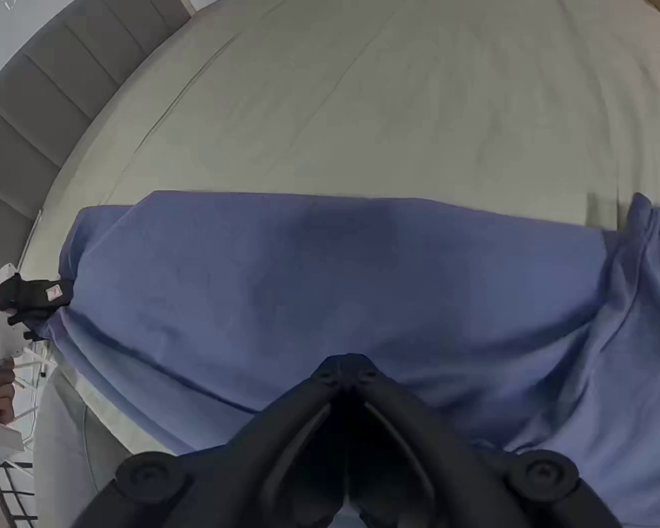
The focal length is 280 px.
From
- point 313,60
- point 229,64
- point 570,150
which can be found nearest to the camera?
point 570,150

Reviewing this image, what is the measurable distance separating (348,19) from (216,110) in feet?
0.65

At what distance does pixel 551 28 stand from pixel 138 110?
24.54 inches

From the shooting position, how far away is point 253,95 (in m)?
0.25

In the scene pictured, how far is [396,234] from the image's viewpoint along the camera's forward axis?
152 mm

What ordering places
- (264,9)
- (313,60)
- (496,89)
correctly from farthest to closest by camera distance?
1. (264,9)
2. (313,60)
3. (496,89)

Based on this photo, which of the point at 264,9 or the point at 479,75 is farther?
the point at 264,9

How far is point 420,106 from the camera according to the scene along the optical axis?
0.18 meters

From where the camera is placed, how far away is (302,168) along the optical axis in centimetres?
18.8

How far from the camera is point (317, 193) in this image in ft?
0.57

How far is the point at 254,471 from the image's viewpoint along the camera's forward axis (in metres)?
0.05

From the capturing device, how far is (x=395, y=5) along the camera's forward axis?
25.3 centimetres

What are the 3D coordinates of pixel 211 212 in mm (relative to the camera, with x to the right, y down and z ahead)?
(-87, -36, 194)

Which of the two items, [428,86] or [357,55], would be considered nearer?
[428,86]

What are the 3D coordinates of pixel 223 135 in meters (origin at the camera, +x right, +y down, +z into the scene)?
(-0.101, -0.119, 0.238)

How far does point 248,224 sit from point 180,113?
0.25 metres

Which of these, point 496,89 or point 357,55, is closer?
point 496,89

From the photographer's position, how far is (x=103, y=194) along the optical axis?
0.994ft

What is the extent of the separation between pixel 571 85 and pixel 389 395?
10.10 inches

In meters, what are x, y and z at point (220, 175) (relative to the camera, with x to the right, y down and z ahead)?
(-0.090, -0.071, 0.216)

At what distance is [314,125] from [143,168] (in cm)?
22.3

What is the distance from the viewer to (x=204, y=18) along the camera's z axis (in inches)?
22.92

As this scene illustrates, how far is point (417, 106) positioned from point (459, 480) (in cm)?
20.9
